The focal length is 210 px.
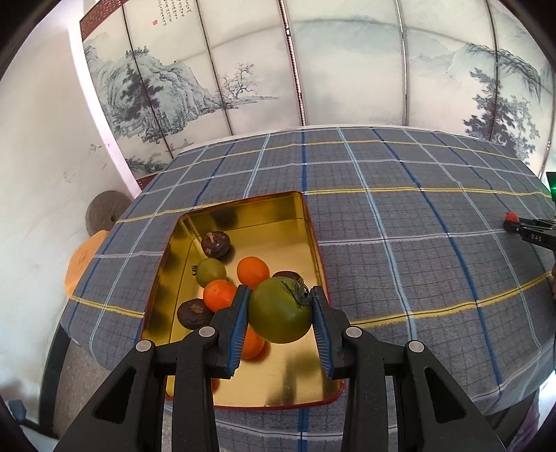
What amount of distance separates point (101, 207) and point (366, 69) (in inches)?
71.91

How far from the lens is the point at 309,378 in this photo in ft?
0.52

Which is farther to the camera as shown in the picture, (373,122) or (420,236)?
(373,122)

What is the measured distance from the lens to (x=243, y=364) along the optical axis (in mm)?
177

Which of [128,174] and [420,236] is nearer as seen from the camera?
[420,236]

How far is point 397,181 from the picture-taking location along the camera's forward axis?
1.087 ft

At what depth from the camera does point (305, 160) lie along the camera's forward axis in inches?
16.95

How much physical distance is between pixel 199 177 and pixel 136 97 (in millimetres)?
1193

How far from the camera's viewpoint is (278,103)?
0.89 meters

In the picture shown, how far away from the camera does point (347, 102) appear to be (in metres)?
0.79

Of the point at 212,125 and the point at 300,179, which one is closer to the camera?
the point at 300,179

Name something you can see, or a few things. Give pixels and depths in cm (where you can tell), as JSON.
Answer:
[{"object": "green tomato", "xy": [278, 311], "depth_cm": 9.6}, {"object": "orange stool", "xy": [82, 263]}, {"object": "small green fruit", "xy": [210, 272], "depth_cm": 22.5}, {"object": "painted folding screen", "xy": [348, 69], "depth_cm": 67.1}, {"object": "gold tin tray", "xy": [278, 376], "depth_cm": 16.5}]

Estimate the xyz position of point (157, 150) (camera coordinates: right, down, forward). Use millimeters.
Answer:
(-870, -615, 1276)

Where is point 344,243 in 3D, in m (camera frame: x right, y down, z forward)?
(0.082, 0.010, 0.259)

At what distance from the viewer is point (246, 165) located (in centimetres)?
46.2

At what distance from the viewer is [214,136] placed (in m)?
1.19

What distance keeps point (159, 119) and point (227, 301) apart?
4.694ft

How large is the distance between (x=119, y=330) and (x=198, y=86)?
1256mm
